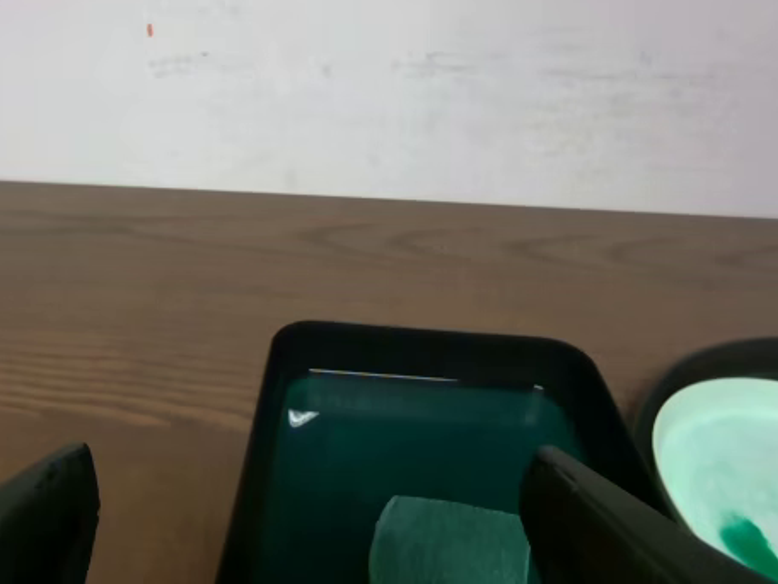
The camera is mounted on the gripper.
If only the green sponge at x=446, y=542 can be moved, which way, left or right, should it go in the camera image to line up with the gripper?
left
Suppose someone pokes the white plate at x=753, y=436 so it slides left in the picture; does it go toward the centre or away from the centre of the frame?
toward the centre
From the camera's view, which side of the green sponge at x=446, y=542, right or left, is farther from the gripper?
right
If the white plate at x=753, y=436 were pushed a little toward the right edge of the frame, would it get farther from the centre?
yes
